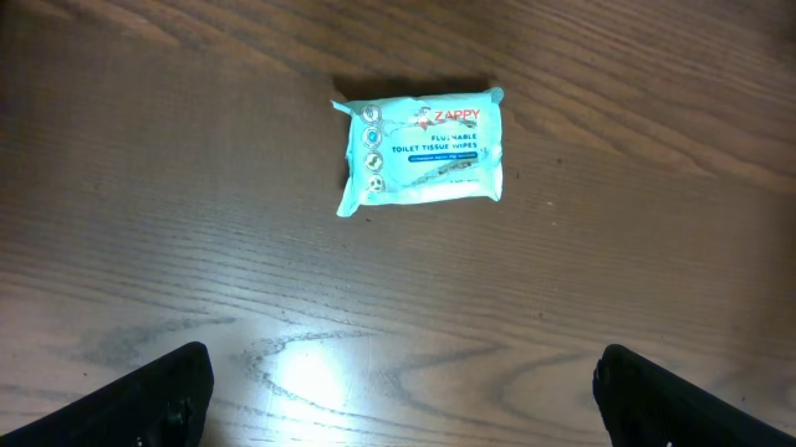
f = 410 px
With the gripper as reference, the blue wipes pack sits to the right.
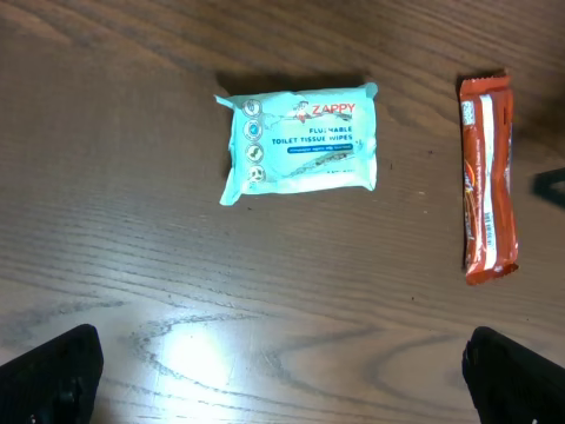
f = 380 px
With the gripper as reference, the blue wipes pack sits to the right.
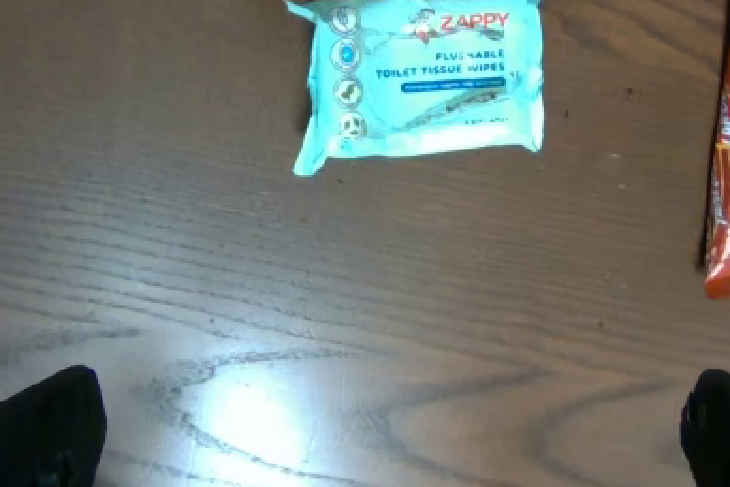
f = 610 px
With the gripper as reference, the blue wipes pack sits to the right.
